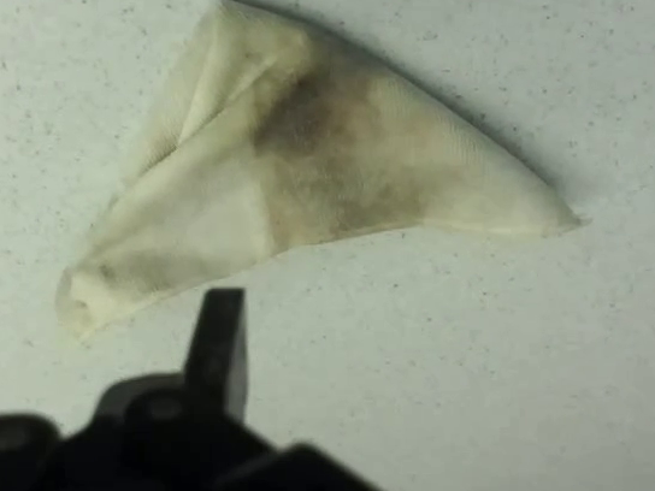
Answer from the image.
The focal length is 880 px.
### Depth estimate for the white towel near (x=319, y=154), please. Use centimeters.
42.5 centimeters.

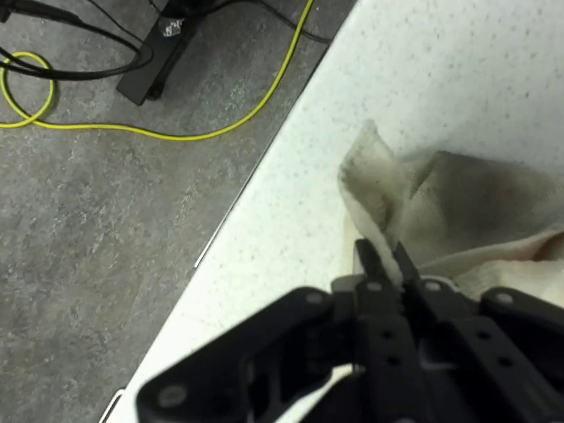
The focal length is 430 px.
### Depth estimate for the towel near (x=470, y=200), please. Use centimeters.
22.5 centimeters.

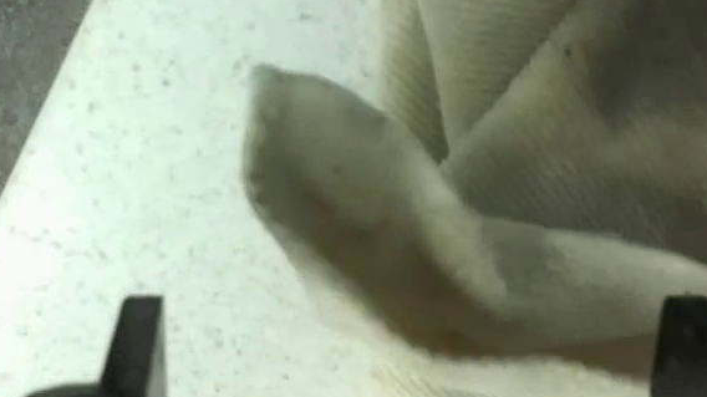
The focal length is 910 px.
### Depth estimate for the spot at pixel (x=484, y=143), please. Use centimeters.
19.7 centimeters.

